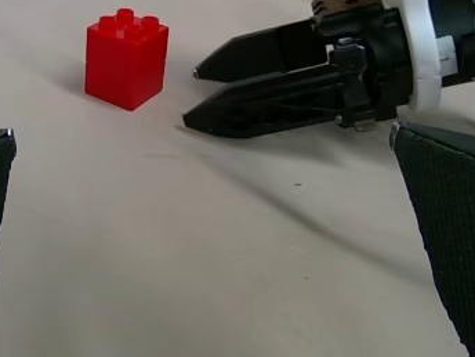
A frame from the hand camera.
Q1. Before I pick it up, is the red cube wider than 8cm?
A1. No.

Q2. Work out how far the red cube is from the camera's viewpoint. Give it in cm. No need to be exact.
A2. 27cm.

